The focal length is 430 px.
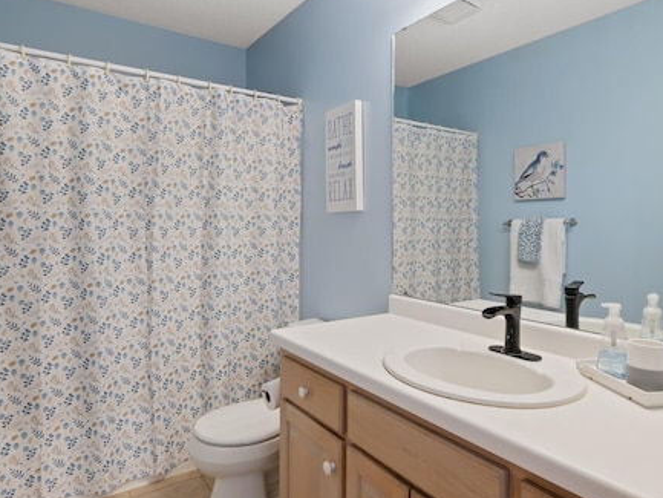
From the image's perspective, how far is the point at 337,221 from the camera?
2160 millimetres

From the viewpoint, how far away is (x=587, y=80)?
1.16 meters

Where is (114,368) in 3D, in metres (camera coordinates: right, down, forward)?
(-0.97, 0.53, 2.04)

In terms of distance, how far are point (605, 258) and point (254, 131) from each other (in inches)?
69.8

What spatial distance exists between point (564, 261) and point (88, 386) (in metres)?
2.00

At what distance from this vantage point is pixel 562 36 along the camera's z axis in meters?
1.21

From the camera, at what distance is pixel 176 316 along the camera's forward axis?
2.17 m

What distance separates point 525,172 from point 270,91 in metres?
1.91

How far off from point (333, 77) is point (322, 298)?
1.14 meters

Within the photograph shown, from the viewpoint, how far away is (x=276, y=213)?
240cm

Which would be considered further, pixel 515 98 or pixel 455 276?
pixel 455 276

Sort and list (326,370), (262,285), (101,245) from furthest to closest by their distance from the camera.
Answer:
(262,285) > (101,245) > (326,370)

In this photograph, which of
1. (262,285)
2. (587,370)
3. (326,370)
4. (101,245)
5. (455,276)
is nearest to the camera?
(587,370)

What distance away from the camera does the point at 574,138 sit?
1.20m

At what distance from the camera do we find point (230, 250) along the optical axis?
7.47 ft

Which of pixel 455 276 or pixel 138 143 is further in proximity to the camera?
pixel 138 143

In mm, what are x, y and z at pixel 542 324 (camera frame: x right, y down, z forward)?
(641, 225, 1273)

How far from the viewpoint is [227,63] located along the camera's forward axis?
3.02 m

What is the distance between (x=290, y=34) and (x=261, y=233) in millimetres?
1192

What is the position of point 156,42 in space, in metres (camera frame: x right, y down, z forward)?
(-1.09, -1.31, 2.75)

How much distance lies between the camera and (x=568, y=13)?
1197 mm

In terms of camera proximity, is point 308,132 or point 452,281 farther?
point 308,132

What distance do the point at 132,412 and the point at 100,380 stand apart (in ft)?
0.74
